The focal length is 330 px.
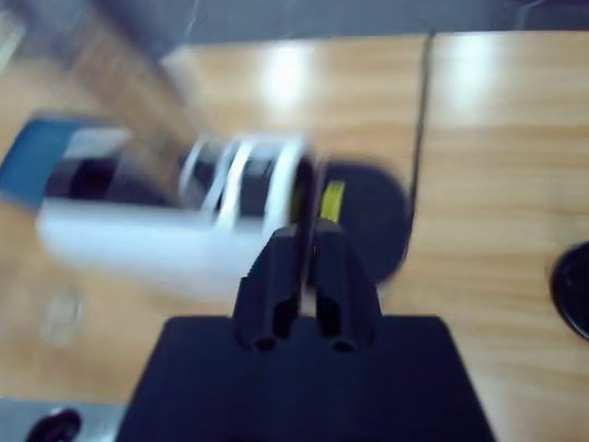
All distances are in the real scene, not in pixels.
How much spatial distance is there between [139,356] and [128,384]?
0.116 ft

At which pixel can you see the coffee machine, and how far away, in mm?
(187,213), 205 mm

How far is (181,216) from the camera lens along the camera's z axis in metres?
0.21

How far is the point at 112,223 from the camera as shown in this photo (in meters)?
0.22

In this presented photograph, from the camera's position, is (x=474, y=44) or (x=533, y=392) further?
(x=474, y=44)

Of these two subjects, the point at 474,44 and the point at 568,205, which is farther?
the point at 474,44

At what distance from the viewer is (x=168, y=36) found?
1.90 m

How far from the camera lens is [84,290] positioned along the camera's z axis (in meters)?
0.47

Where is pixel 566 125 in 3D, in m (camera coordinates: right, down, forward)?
(0.329, -0.116, 0.386)

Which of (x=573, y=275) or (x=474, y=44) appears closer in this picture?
(x=573, y=275)

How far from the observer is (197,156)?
8.15 inches

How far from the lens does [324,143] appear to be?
0.46 metres

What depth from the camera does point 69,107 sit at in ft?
2.06

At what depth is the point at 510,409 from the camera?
0.956 ft

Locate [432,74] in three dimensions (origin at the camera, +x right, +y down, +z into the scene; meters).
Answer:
(0.193, -0.203, 0.460)

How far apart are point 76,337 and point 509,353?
53.3cm

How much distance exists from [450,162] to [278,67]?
0.31 m

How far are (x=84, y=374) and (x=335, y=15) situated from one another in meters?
1.76
